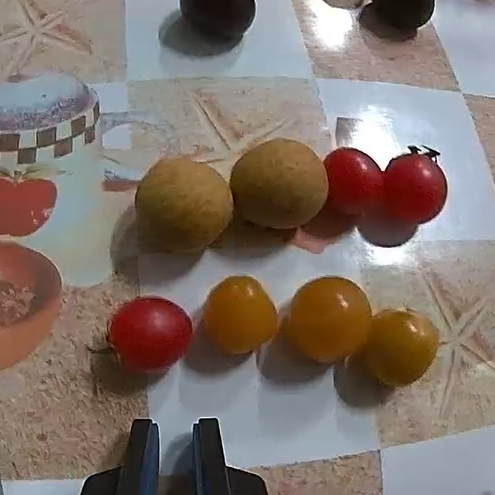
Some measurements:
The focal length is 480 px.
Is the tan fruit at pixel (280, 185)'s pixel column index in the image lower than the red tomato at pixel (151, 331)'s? no
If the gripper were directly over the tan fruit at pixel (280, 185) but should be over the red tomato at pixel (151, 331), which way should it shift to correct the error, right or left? left
